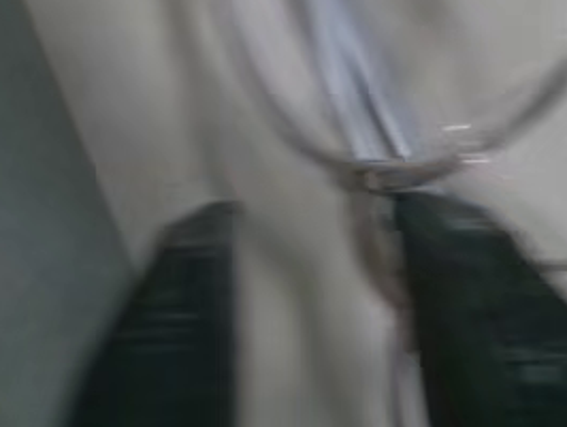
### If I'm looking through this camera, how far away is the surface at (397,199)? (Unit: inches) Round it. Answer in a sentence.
In camera coordinates, the surface at (397,199) has a depth of 4 in.

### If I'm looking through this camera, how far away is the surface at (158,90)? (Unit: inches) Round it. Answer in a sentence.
In camera coordinates, the surface at (158,90) has a depth of 5 in.

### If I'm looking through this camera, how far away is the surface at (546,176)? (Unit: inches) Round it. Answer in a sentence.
In camera coordinates, the surface at (546,176) has a depth of 5 in.

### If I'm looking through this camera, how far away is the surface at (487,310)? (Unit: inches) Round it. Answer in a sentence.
In camera coordinates, the surface at (487,310) has a depth of 3 in.

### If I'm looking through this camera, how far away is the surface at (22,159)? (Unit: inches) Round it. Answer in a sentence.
In camera coordinates, the surface at (22,159) has a depth of 4 in.

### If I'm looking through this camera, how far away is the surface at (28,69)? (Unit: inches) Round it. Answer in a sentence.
In camera coordinates, the surface at (28,69) has a depth of 4 in.

